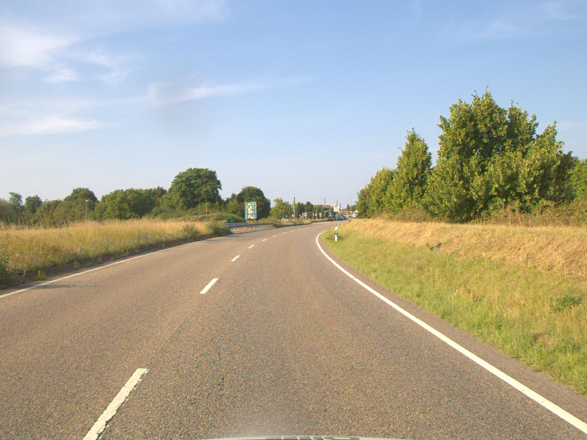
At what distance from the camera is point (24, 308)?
30.9ft

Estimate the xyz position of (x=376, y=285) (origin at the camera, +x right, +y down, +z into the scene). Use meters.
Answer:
(1.91, 1.45, 13.74)

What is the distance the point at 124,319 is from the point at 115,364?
9.26 ft

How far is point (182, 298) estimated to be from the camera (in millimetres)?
10925

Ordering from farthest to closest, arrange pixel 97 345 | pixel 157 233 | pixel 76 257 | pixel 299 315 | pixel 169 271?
1. pixel 157 233
2. pixel 76 257
3. pixel 169 271
4. pixel 299 315
5. pixel 97 345

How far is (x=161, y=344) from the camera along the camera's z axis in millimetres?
7069

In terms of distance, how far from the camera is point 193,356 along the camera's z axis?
6505mm

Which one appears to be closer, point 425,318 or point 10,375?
point 10,375

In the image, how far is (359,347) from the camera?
7.08m

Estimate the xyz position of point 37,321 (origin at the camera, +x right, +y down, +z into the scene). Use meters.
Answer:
(-3.62, 1.36, 8.30)

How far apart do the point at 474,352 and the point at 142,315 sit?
4873 mm

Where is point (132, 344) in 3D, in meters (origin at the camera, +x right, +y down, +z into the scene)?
(-1.91, 1.41, 6.99)

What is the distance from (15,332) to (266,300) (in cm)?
458

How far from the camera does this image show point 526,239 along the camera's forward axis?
481 inches

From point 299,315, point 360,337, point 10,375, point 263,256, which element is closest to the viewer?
point 10,375

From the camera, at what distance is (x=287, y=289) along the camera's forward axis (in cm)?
1278

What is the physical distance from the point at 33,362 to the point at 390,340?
4197mm

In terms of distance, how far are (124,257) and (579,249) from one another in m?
15.9

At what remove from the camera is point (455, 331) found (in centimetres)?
833

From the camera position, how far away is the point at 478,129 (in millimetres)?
24867

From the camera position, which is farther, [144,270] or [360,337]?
[144,270]

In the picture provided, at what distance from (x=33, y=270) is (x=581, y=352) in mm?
12156

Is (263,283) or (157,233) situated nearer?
(263,283)
